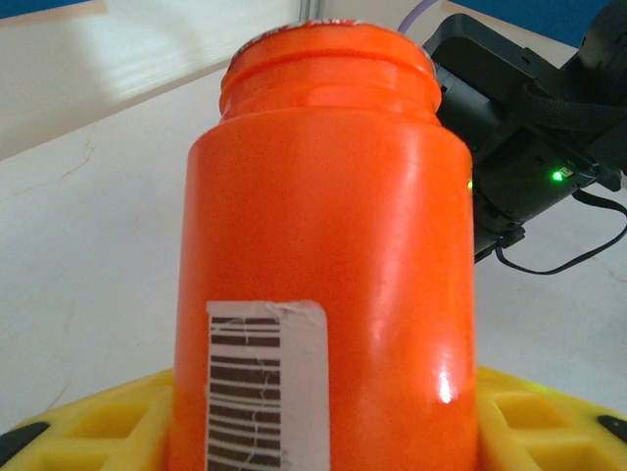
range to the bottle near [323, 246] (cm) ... 5
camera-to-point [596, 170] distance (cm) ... 21
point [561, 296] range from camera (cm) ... 40
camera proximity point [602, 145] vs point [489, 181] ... point [602, 145]
